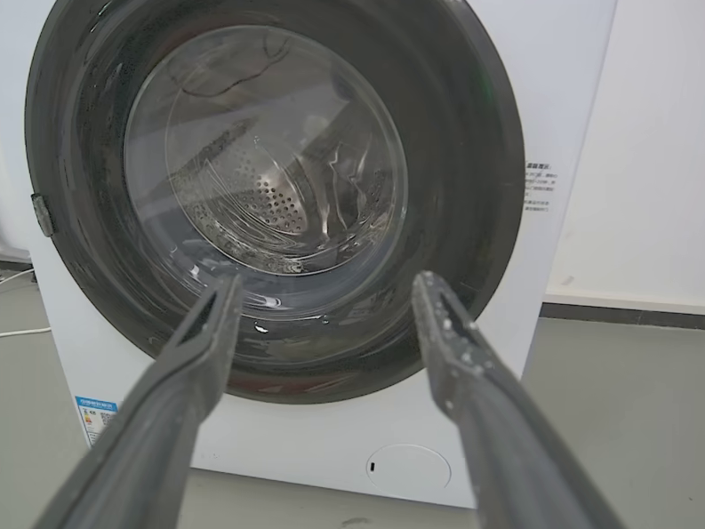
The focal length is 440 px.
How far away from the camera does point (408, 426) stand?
0.58 meters

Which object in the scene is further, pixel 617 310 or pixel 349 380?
pixel 617 310

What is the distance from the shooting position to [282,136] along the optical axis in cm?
45.0

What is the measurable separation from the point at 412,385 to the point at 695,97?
84.2cm

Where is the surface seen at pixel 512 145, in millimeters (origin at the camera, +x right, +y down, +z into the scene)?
(127, -96, 359)

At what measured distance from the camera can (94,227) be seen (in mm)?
461

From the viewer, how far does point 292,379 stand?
0.50 meters

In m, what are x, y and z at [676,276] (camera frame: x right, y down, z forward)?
(0.761, 0.027, 1.070)

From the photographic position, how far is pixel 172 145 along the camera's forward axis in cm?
45.7

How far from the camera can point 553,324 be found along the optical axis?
1151 millimetres

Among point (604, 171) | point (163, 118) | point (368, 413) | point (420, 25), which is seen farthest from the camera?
point (604, 171)

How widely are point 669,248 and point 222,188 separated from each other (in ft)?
3.40

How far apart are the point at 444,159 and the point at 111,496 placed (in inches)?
14.52

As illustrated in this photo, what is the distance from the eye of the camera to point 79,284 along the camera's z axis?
19.16 inches

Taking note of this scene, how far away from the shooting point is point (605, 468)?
0.76 m

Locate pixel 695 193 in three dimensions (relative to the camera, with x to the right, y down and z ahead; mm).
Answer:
(738, -154, 974)

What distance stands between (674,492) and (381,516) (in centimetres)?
47.8

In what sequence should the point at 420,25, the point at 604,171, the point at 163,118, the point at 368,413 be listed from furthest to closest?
1. the point at 604,171
2. the point at 368,413
3. the point at 163,118
4. the point at 420,25

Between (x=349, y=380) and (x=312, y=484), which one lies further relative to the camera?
(x=312, y=484)

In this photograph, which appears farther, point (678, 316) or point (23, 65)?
point (678, 316)

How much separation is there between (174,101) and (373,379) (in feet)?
1.18

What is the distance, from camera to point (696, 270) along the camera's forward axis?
1059 millimetres

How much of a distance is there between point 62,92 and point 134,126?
0.232ft
